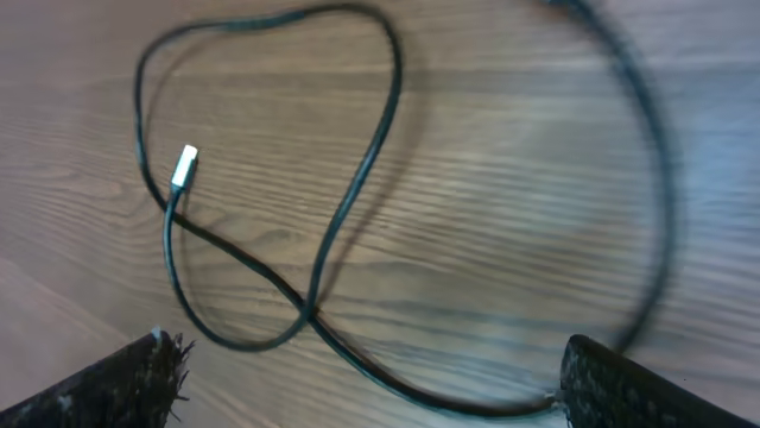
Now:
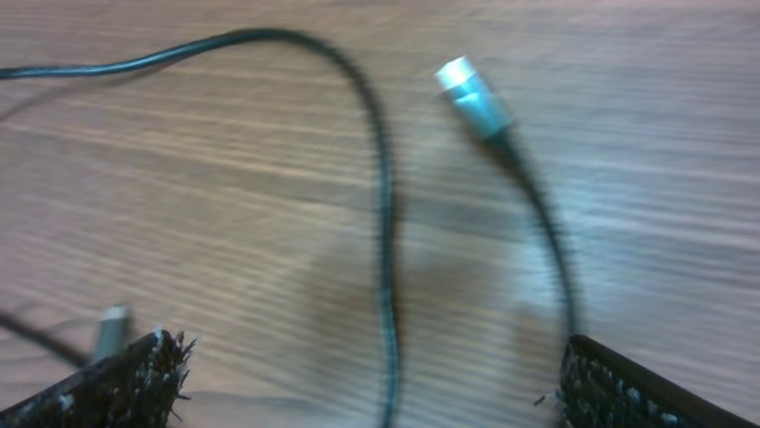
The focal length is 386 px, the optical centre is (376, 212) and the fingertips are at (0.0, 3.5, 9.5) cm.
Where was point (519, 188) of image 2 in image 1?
[597, 43]
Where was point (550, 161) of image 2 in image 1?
[626, 15]
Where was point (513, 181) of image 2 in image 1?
[590, 35]
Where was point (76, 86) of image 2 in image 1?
[221, 36]
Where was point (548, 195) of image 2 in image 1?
[628, 45]
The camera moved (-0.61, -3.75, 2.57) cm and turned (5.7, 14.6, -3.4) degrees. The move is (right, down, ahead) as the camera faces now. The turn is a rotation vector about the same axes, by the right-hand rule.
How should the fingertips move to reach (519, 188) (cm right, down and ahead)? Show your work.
Same point in image 1: (597, 43)
Lens distortion: small
Without the rotation = (597, 43) rotated by (-5.7, -14.6, 3.4) degrees = (483, 110)
Disparity in y = 110 - 188 = -78 px
Pixels from centre = 110 - 212 = -102 px
Depth = (focal length * move down - pixels from centre * move ahead) / disparity = (386 * (-3.75) - (-102) * 2.57) / (-78) = (-1447.5 - (-262.14)) / (-78) = -1185.36 / (-78) = 15.2 cm
Right of the camera = (x - centre x) * depth / focal length = (519 - 376) * 15.2 / 386 = 5.6 cm
Down from the camera = (y - centre y) * depth / focal length = (188 - 212) * 15.2 / 386 = -0.9 cm
From the fingertips = (right, down, depth) - fingertips = (5.6, -0.9, 15.2) - (0.0, 3.5, 9.5) = (5.6, -4.4, 5.7) cm
Is that point where the fingertips would close? no
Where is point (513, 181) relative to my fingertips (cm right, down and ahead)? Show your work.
Same point in image 1: (590, 35)
Lens distortion: small
Without the rotation = (590, 35) rotated by (-5.7, -14.6, 3.4) degrees = (478, 103)
Disparity in y = 103 - 181 = -78 px
Pixels from centre = 103 - 212 = -109 px
Depth = (focal length * move down - pixels from centre * move ahead) / disparity = (386 * (-3.75) - (-109) * 2.57) / (-78) = (-1447.5 - (-280.13)) / (-78) = -1167.37 / (-78) = 15.0 cm
Right of the camera = (x - centre x) * depth / focal length = (513 - 376) * 15.0 / 386 = 5.3 cm
Down from the camera = (y - centre y) * depth / focal length = (181 - 212) * 15.0 / 386 = -1.2 cm
From the fingertips = (right, down, depth) - fingertips = (5.3, -1.2, 15.0) - (0.0, 3.5, 9.5) = (5.3, -4.7, 5.5) cm
Is that point where the fingertips would close? no
